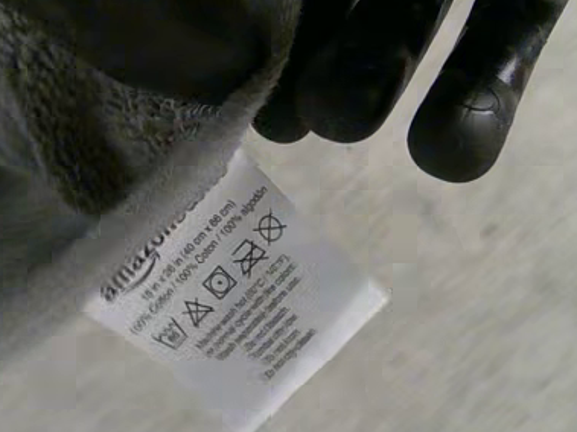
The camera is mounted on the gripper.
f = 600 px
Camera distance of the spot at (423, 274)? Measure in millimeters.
592 mm

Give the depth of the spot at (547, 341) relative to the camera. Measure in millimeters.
585 mm

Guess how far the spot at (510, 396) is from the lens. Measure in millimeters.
578 mm

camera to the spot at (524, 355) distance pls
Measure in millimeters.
583 mm

